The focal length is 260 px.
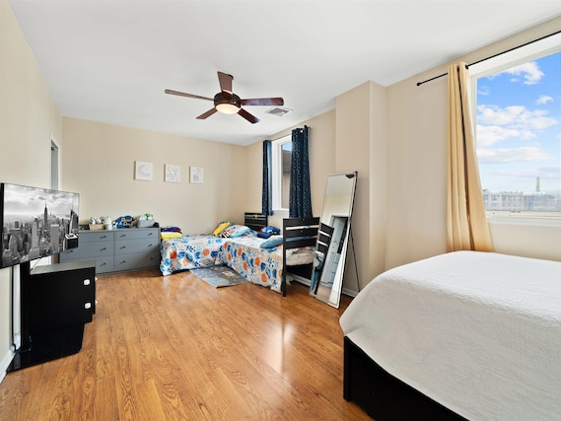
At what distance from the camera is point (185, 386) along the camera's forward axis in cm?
161

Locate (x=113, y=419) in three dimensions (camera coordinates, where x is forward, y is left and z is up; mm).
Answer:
(1366, 869, -1095)

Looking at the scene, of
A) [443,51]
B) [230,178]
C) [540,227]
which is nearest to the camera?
[540,227]

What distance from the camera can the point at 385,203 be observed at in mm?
3073

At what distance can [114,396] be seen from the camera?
5.04 feet

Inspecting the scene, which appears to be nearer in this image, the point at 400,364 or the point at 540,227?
the point at 400,364

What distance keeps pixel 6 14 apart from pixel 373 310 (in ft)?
10.1

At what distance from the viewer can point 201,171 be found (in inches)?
216

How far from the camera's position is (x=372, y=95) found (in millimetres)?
2935

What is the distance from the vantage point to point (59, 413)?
1.41m

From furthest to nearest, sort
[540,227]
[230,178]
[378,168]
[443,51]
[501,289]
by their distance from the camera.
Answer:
[230,178] → [378,168] → [443,51] → [540,227] → [501,289]

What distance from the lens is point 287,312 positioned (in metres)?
2.69

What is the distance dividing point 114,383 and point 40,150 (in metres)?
2.57

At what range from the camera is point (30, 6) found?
6.23 ft

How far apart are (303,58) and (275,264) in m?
2.35

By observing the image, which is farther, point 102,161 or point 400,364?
point 102,161

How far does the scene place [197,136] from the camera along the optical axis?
527cm

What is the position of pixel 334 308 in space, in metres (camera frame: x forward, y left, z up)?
(2.78, -0.59, -1.07)

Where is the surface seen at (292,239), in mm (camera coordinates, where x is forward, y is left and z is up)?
(3272, -155, -367)

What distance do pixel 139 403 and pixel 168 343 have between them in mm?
641

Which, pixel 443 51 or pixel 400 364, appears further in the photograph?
pixel 443 51

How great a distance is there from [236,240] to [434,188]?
3.10m

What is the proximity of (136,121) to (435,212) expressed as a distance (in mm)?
4667
